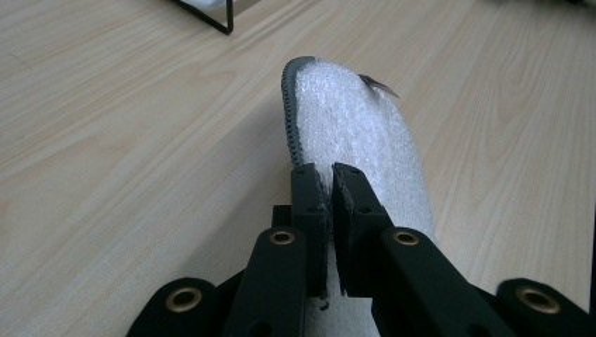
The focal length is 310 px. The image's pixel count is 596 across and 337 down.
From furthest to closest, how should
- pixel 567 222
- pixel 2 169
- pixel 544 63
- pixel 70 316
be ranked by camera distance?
pixel 544 63 > pixel 567 222 > pixel 2 169 > pixel 70 316

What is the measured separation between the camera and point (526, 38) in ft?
0.943

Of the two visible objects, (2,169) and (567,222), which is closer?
(2,169)

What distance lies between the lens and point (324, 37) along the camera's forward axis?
0.766ft

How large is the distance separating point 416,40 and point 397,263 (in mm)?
243

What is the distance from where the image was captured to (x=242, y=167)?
6.42 inches

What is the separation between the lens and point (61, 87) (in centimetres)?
16.8

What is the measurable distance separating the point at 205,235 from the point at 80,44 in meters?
0.149

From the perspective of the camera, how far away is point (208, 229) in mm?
143

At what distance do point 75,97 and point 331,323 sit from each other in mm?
175

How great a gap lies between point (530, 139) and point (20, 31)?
34.1cm

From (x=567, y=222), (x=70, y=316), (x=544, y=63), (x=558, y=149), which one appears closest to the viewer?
(x=70, y=316)

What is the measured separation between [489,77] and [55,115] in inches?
11.77

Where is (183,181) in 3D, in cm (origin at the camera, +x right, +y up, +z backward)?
(-5.8, -0.7, -15.3)

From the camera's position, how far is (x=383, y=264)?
0.071 m

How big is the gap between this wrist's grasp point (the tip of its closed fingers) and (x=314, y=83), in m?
0.063

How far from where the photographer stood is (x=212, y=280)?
0.132m

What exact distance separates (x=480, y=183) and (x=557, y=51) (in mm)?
203

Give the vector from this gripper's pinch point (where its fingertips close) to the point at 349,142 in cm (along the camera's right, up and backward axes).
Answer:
(1.5, 2.0, -3.4)

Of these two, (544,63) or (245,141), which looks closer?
(245,141)

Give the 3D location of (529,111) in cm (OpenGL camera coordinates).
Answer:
(17.7, 4.4, -23.2)

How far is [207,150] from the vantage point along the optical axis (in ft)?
0.540

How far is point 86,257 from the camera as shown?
0.128m

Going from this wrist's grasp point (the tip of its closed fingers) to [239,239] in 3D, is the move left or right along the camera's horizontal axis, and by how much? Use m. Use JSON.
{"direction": "left", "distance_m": 0.037}

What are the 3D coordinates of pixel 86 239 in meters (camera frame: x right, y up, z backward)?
(-0.092, -0.031, -0.131)

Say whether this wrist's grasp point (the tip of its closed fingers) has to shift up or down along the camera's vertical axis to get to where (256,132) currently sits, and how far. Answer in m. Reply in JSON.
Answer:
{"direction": "up", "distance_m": 0.028}

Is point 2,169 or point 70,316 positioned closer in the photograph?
point 70,316
